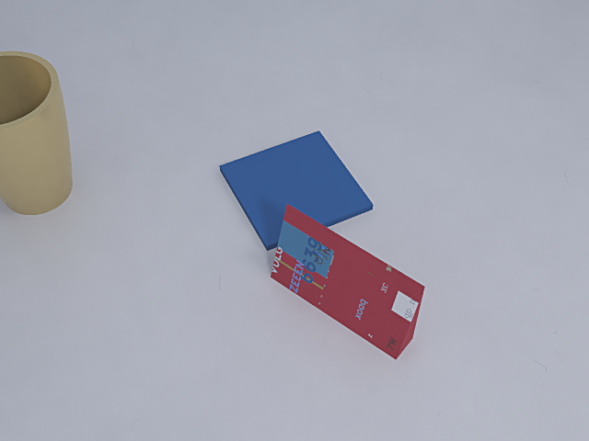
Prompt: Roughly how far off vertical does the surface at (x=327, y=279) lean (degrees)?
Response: about 18 degrees

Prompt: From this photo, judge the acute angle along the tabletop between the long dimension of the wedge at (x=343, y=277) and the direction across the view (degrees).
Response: about 38 degrees

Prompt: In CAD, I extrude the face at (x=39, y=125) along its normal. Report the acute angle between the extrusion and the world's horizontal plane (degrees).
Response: about 3 degrees

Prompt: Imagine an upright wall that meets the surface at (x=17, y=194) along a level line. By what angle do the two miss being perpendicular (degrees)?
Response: about 80 degrees

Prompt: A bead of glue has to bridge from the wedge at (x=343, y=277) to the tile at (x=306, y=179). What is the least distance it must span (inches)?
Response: about 0.4in

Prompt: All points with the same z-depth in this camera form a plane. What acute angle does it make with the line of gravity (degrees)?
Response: about 51 degrees

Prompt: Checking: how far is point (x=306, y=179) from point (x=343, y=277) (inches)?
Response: about 4.0in

